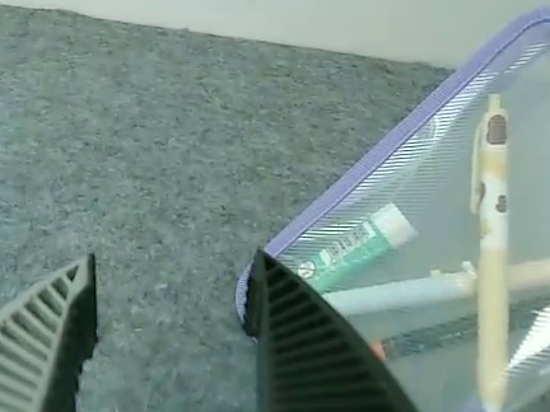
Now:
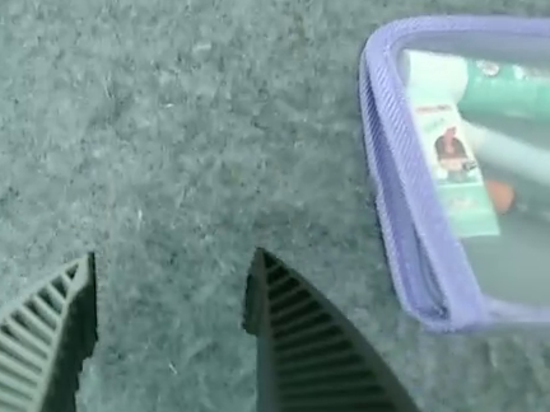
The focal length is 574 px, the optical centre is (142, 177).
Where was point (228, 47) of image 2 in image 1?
[180, 286]
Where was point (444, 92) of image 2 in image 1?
hidden
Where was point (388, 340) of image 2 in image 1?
out of view
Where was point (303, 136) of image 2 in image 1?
[237, 351]
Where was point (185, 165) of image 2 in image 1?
[150, 375]
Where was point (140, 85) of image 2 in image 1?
[117, 315]
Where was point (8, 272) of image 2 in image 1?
out of view
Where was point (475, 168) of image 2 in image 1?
hidden
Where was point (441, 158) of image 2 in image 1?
hidden
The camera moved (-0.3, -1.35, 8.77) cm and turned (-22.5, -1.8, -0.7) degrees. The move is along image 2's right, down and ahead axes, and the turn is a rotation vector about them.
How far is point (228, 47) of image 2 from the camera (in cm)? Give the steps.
Match in image 1: (180, 286)
Lens distortion: small
Corrected for the turn = (180, 286) rotated by (22.5, 1.8, 0.7) degrees = (199, 58)
Parallax in x = 199 − 228 = -29 px
Pixels from centre = 199 − 142 = 57 px
Depth = (focal length × move right − pixels from centre × move ahead) / parallax = (574 × (-0.3) − 57 × 8.77) / (-29) = (-172.2 − 499.89) / (-29) = -672.09 / (-29) = 23.2 cm
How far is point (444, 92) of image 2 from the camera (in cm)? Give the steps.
Match in image 1: hidden, so can't triangulate
Estimated depth ≈ 20.8 cm
